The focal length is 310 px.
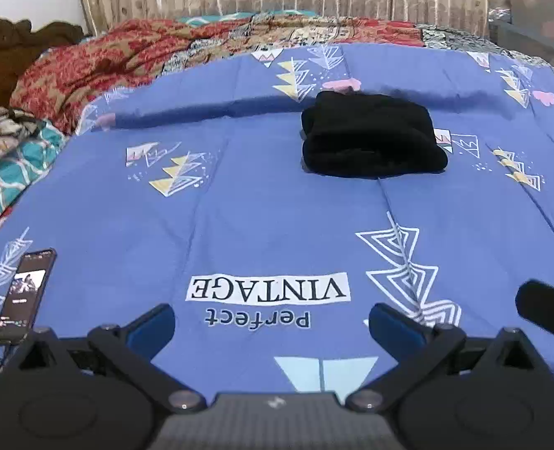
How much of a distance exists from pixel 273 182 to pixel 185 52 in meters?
0.601

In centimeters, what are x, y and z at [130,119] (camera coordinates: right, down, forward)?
(-35.8, -26.1, 66.4)

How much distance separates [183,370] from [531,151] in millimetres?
696

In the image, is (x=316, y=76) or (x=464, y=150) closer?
(x=464, y=150)

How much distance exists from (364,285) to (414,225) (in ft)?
0.369

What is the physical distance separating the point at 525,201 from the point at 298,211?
349mm

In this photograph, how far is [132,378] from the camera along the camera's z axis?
6.2cm

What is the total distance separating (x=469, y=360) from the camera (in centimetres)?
7.7

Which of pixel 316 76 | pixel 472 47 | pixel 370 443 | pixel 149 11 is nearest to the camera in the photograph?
pixel 370 443

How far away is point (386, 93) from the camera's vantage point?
0.583 m

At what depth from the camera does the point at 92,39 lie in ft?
3.035

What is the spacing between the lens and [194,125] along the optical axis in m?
0.633

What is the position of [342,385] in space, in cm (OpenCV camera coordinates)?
(5.2, 12.6, 21.6)

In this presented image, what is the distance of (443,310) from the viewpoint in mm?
238

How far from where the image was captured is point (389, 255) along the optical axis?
1.042 feet

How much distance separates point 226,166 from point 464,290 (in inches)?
14.99

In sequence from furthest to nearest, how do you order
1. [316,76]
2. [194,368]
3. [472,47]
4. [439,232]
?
1. [472,47]
2. [316,76]
3. [439,232]
4. [194,368]

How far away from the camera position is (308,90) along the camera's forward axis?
60.4 cm

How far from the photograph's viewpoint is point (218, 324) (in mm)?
275

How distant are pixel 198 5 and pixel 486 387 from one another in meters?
1.500

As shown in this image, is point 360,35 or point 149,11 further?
point 149,11

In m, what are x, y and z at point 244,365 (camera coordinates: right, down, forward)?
(-0.027, 0.118, 0.240)
